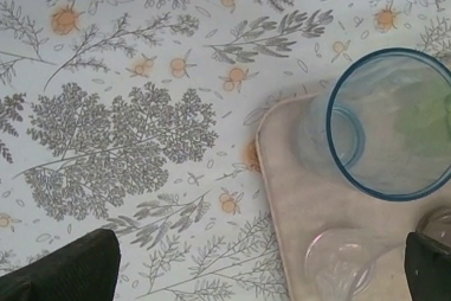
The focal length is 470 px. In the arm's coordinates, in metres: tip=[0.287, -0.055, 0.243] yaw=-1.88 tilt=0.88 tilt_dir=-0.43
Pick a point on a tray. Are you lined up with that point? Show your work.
Tray: pixel (311, 204)
Spot straight below the gripper: (222, 205)
Error right in the picture ~ 0.075 m
Error up in the picture ~ 0.000 m
Picture right, in the arm's axes = (cos(yaw), sin(yaw)) = (cos(-1.88), sin(-1.88)) = (-0.304, -0.953)
Picture up, in the arm's axes = (-sin(yaw), cos(yaw)) = (0.953, -0.304)
Move = error right * picture right + error up * picture up = 0.075 * (-0.304, -0.953) + 0.000 * (0.953, -0.304) = (-0.023, -0.071) m
Target = tip + move = (0.287, -0.055) + (-0.023, -0.071) = (0.264, -0.126) m
Length of the move = sqrt((-0.023)**2 + (-0.071)**2) = 0.075 m
Lined up (within 0.02 m)? 0.075 >= 0.02, so no
